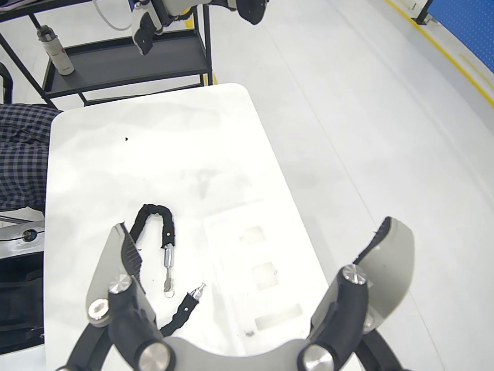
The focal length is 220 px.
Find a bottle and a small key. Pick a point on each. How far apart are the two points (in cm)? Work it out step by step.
Bottle: pixel (56, 54), depth ≈ 83.6 cm
Small key: pixel (169, 286), depth ≈ 46.4 cm
Offset across the image ≈ 102.3 cm
Depth offset = 83.6 − 46.4 = 37.2 cm
Distance = √(offset across the image² + depth offset²) = √(102.3² + 37.2²) = 108.9 cm
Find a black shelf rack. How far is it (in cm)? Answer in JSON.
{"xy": [119, 66], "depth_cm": 96.8}
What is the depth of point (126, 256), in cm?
10.1
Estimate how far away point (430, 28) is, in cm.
217.6
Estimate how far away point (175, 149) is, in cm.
59.2
